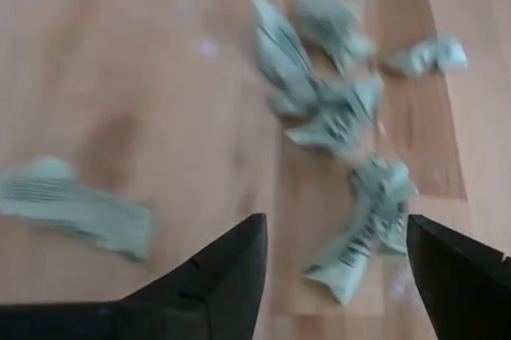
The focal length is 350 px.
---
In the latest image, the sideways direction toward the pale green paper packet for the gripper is left.
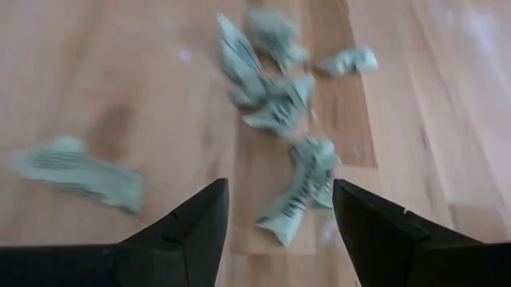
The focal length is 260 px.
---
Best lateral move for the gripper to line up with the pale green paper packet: left.
